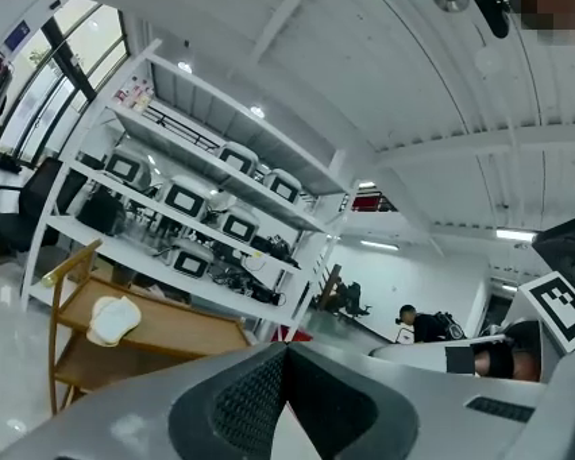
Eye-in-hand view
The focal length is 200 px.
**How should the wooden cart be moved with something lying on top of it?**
Slowly, keeping it level

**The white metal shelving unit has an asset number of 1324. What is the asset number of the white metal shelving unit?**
1324

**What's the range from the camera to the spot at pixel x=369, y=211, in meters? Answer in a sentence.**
In camera coordinates, the spot at pixel x=369, y=211 has a depth of 5.01 m.

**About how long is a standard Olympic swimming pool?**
50 metres

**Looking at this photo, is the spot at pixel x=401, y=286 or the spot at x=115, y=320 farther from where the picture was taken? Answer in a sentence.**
Between the spot at pixel x=401, y=286 and the spot at x=115, y=320, the object deeper in the scene is the spot at pixel x=401, y=286.

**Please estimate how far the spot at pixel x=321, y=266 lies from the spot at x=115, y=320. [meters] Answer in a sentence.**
distance from the spot at pixel x=321, y=266 to the spot at x=115, y=320 is roughly 1.48 m

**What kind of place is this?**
It is an indoor workshop or lab-like space with a high white ceiling and large metal shelving.

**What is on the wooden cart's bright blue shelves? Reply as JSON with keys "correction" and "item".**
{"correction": "the shelves are brown, not bright blue", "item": "a pale, cream-coloured object"}

